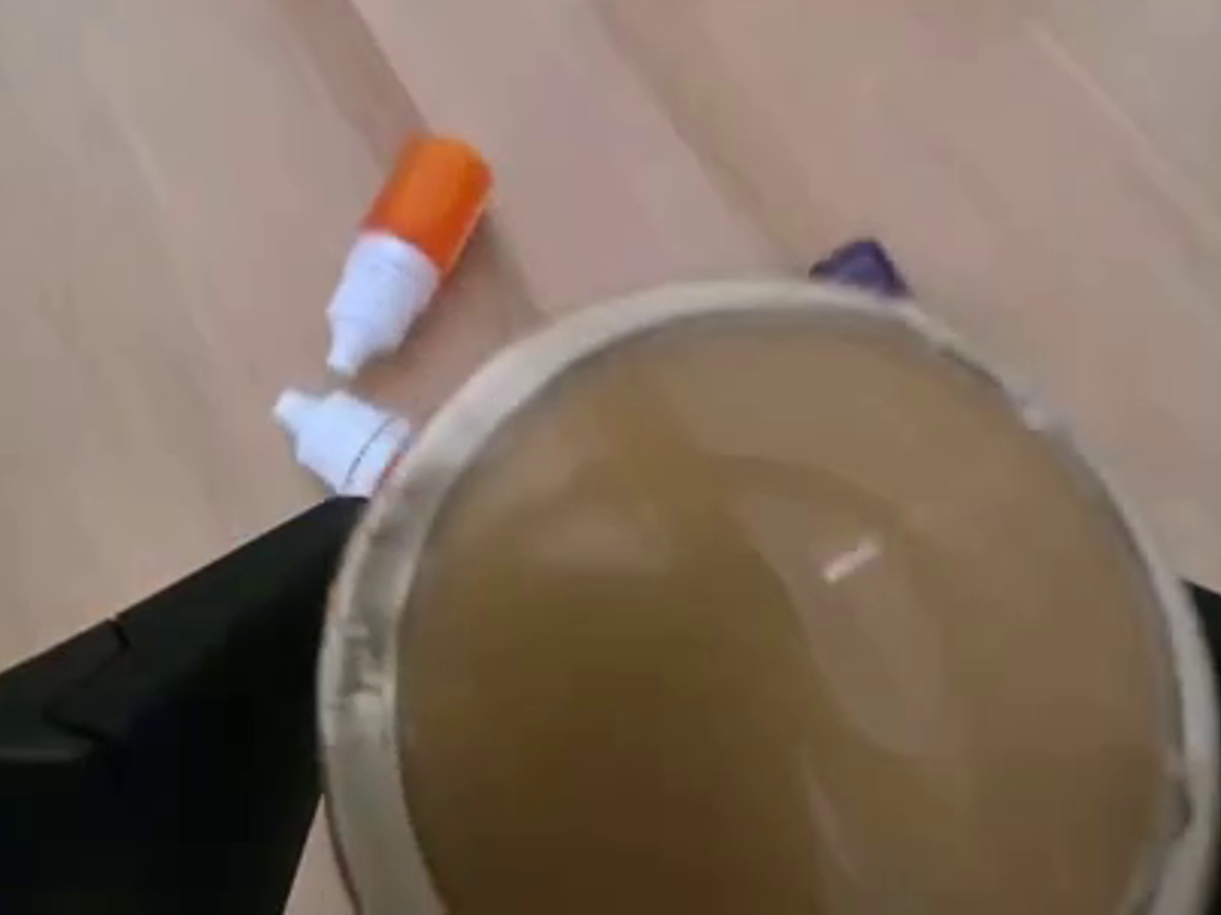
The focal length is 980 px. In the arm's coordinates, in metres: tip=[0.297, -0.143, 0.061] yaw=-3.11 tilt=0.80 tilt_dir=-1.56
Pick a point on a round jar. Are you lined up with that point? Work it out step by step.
Round jar: pixel (765, 625)
Where the gripper would land, going straight down: (665, 548)
Error right in the picture: about 0.001 m
Error up in the picture: about -0.016 m
Picture right, in the arm's axes = (cos(yaw), sin(yaw)) = (cos(-3.11), sin(-3.11)) = (-1.000, -0.032)
Picture up, in the arm's axes = (-sin(yaw), cos(yaw)) = (0.032, -1.000)
Move = error right * picture right + error up * picture up = 0.001 * (-1.000, -0.032) + (-0.016) * (0.032, -1.000) = (-0.002, 0.016) m
New position = tip + move = (0.297, -0.143) + (-0.002, 0.016) = (0.295, -0.127) m
Distance to move = sqrt((-0.002)^2 + 0.016^2) = 0.016 m
Lined up (within 0.02 m)? 0.016 < 0.02, so yes
